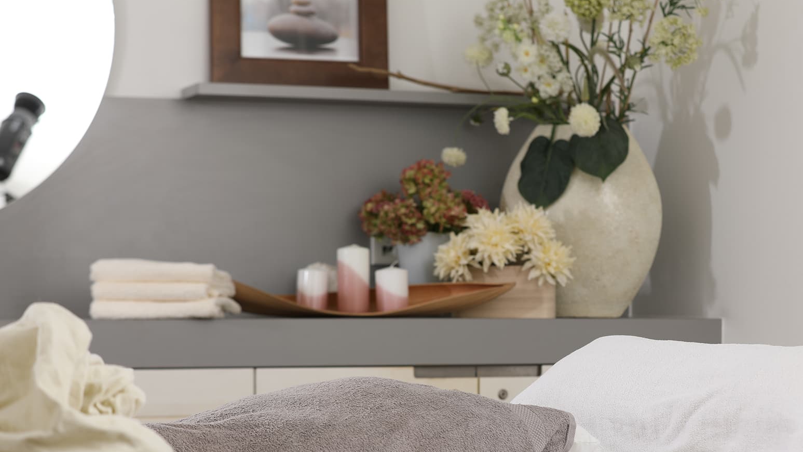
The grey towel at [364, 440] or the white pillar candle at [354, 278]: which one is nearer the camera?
grey towel
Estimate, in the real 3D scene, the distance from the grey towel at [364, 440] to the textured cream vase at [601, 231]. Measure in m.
1.24
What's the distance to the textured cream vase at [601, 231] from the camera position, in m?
3.08
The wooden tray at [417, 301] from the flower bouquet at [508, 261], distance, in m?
0.21
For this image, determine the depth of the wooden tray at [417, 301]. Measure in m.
3.05
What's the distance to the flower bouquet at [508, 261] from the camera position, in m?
3.01
